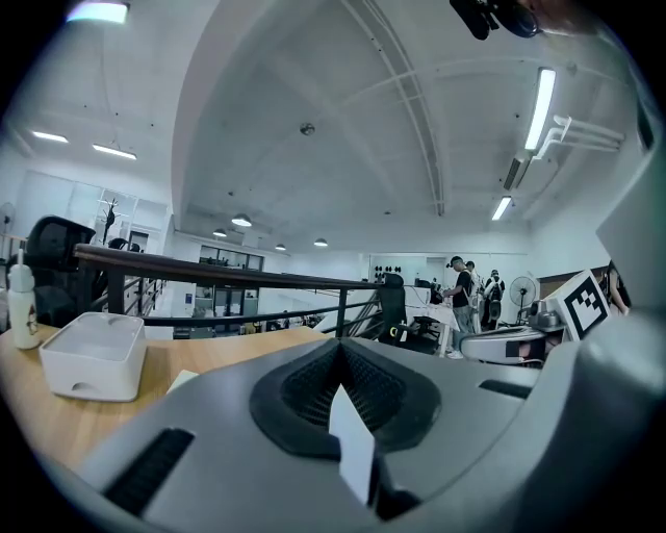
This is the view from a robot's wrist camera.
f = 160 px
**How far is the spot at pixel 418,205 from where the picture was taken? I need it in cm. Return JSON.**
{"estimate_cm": 458.4}

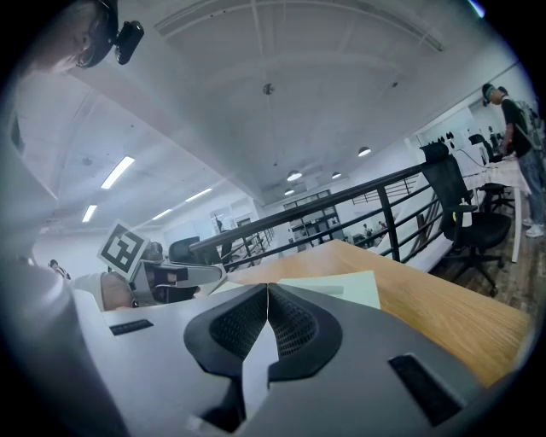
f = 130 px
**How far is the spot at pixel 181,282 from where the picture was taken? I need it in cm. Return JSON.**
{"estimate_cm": 16.4}

